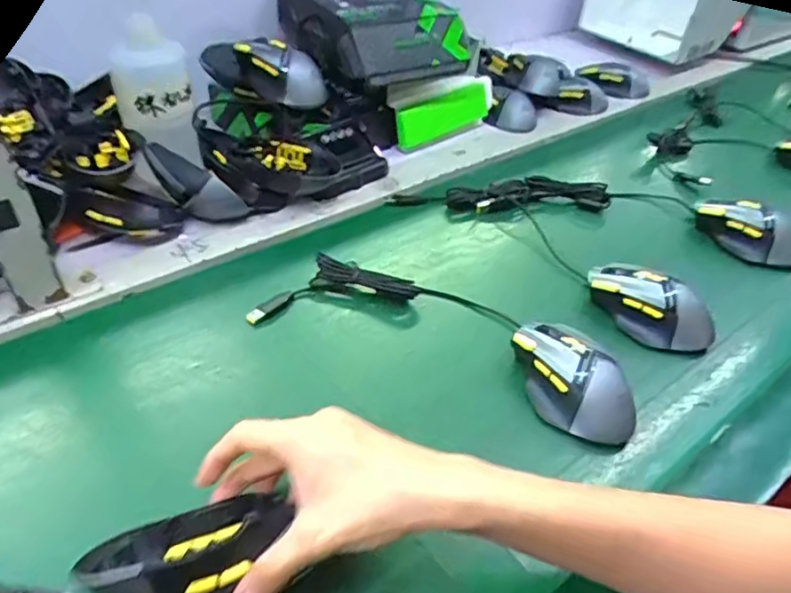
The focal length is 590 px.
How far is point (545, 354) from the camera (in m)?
0.489
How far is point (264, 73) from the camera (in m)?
0.643
